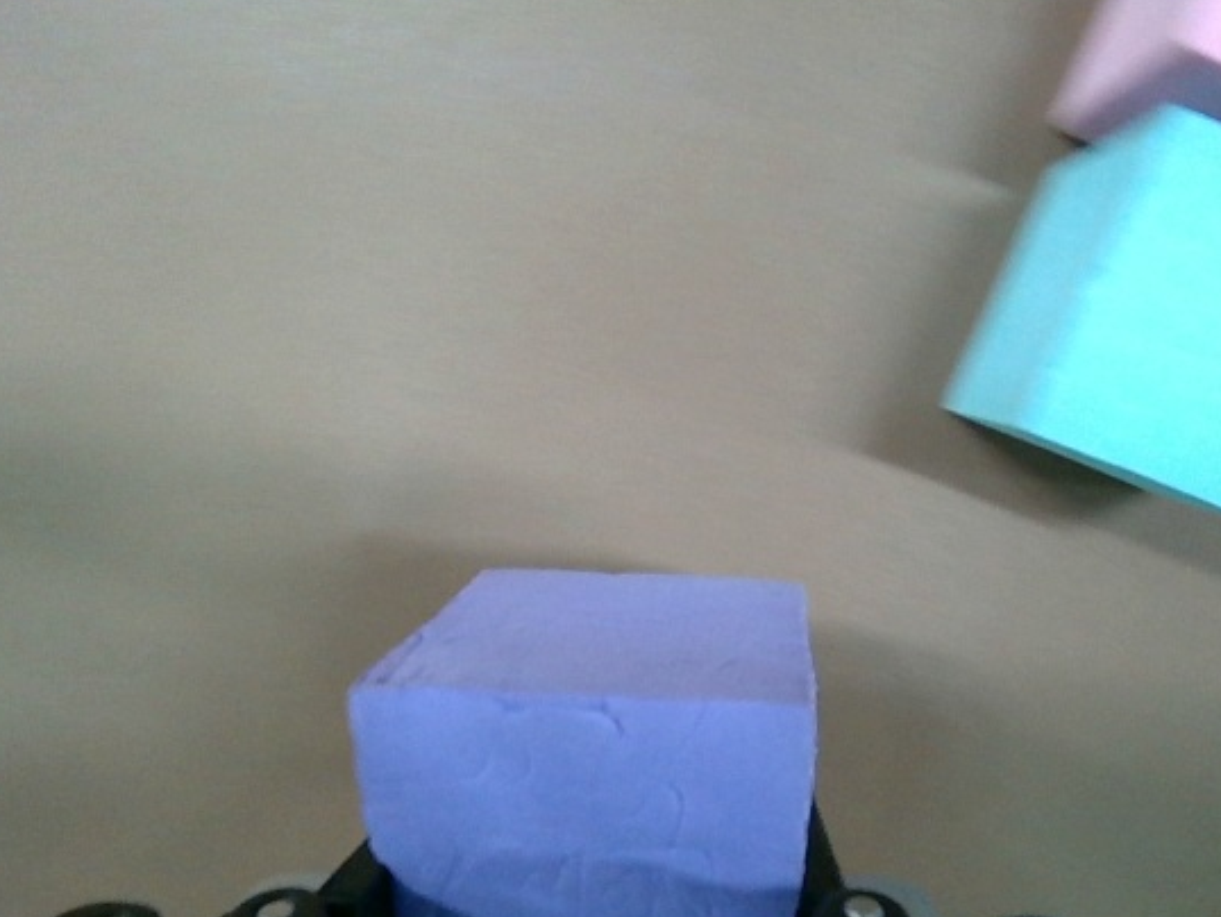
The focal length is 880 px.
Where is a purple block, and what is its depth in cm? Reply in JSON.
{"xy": [584, 750], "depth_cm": 11.0}
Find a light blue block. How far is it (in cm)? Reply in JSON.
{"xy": [1181, 334], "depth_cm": 15.9}
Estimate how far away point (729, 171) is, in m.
0.211
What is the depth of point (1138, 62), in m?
0.168
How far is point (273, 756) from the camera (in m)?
0.249
